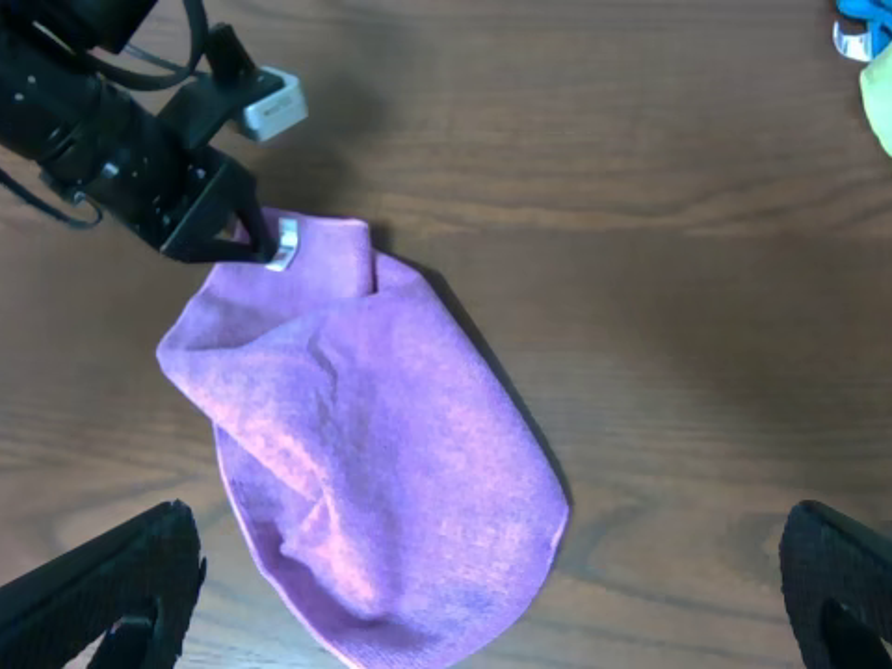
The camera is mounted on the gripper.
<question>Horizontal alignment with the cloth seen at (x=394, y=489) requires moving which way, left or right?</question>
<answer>left</answer>
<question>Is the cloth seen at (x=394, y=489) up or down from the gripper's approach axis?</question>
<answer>down</answer>
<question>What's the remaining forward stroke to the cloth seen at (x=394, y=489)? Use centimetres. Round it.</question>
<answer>20</answer>
